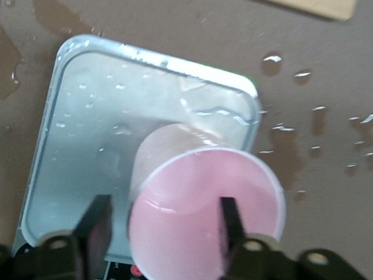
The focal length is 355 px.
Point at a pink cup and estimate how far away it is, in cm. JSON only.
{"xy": [207, 213], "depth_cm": 21.2}
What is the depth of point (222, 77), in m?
0.248
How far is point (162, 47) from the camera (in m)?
0.270
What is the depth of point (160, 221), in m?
0.209
